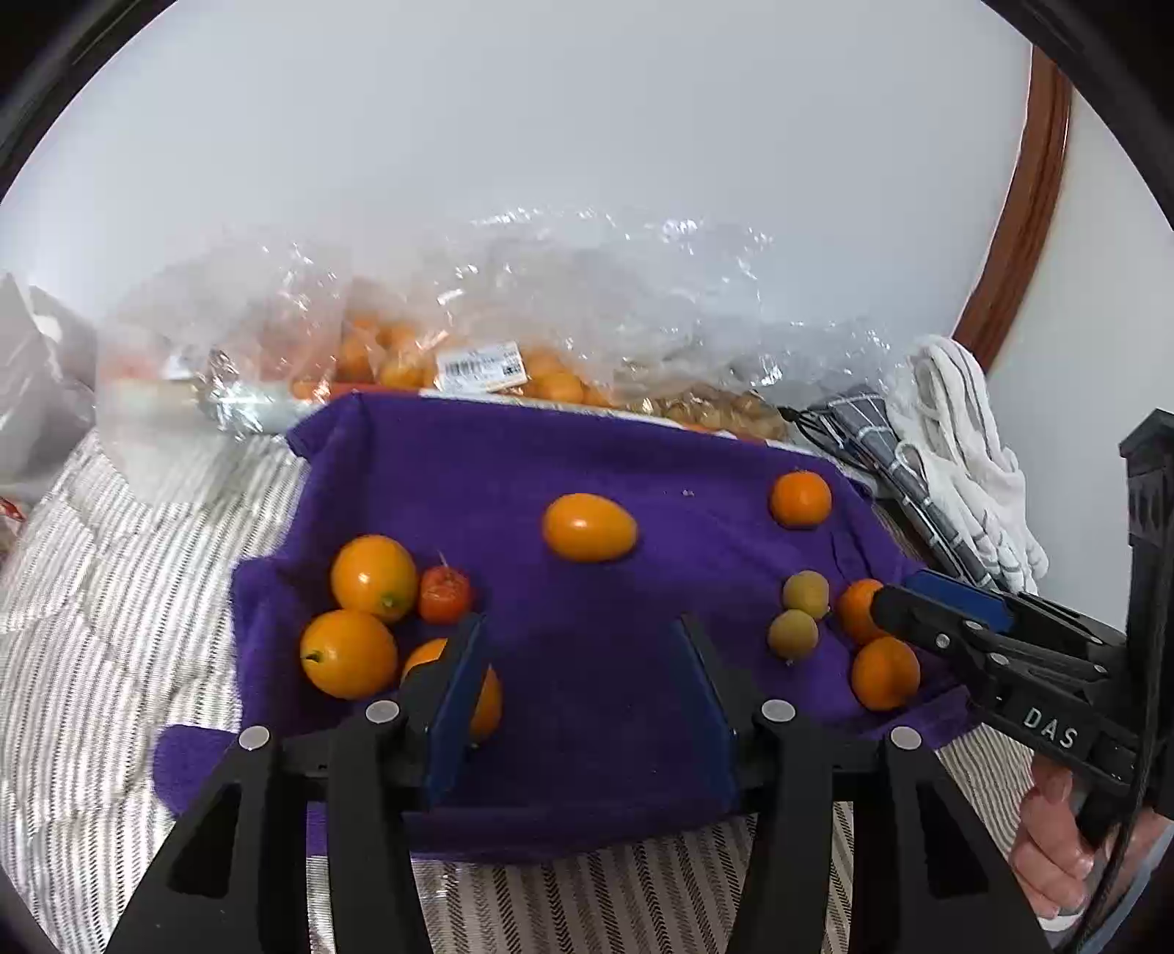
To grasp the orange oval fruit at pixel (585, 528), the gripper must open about 0.030 m.
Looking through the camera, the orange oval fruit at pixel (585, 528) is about 0.197 m away.
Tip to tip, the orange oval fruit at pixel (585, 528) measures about 0.044 m.
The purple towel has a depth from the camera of 0.142 m.
